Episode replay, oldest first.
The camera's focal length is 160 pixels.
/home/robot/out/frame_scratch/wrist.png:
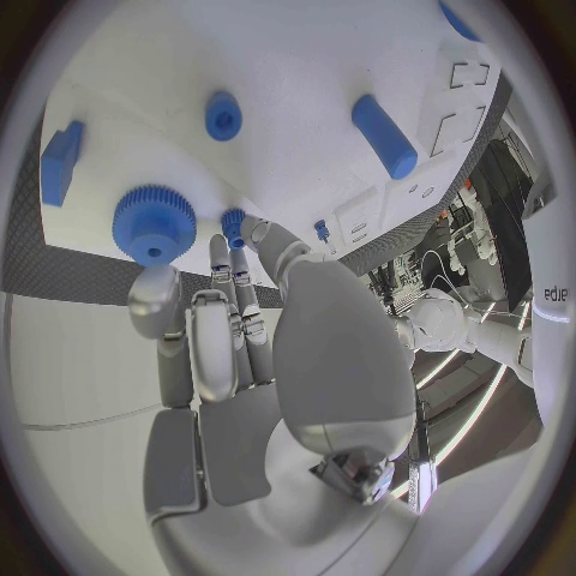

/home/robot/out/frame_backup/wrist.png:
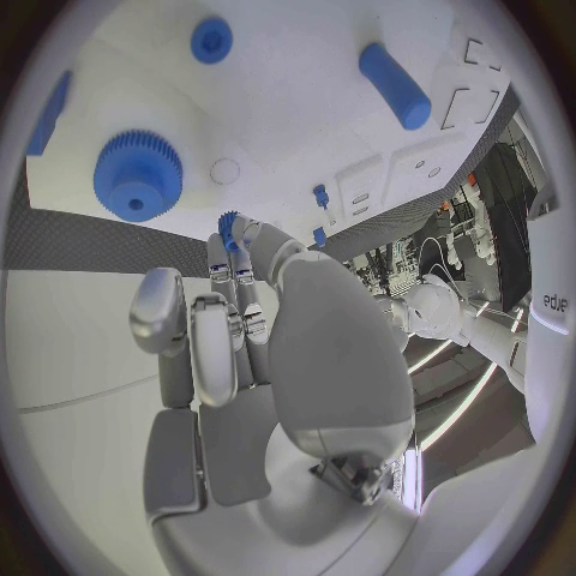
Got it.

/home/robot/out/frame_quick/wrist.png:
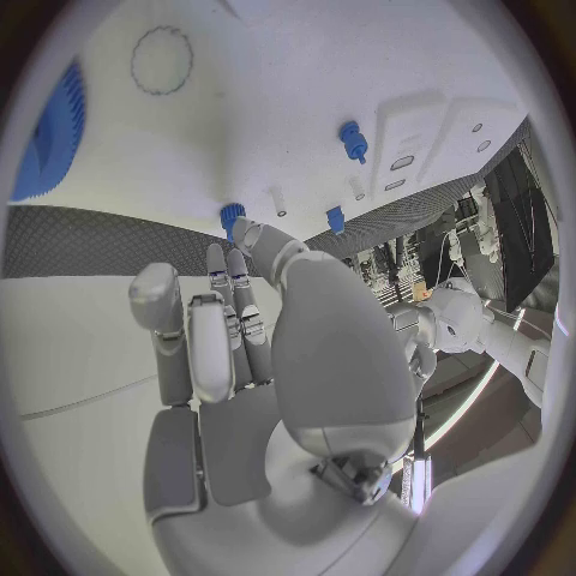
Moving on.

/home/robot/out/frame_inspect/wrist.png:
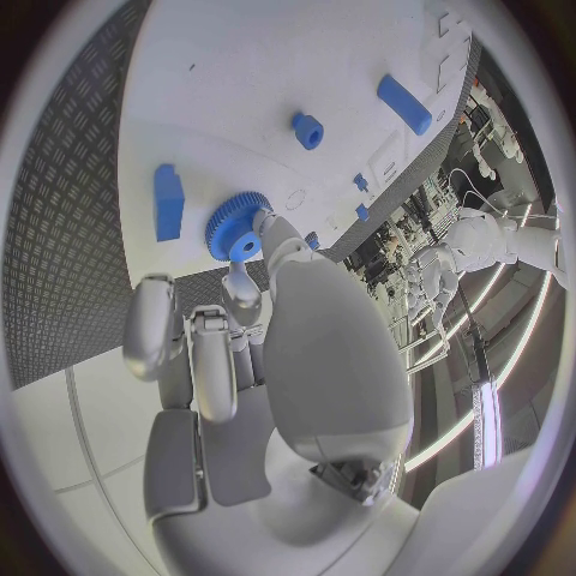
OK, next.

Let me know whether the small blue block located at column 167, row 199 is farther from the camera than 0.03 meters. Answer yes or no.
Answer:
Yes
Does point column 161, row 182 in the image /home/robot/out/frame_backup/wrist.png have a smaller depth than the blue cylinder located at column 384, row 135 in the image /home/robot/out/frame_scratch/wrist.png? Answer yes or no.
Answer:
No
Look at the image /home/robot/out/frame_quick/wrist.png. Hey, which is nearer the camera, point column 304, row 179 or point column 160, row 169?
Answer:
point column 160, row 169
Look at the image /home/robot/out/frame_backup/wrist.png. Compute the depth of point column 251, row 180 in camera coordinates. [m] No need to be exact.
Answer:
0.13
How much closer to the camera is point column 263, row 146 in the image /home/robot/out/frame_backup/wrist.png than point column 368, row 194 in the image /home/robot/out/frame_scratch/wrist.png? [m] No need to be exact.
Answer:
0.05
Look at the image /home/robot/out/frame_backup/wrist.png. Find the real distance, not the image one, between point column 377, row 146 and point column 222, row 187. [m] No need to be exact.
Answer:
0.14
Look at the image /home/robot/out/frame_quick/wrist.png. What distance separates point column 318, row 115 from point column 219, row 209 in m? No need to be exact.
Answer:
0.09
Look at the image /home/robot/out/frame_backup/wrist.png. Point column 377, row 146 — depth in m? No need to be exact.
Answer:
0.12
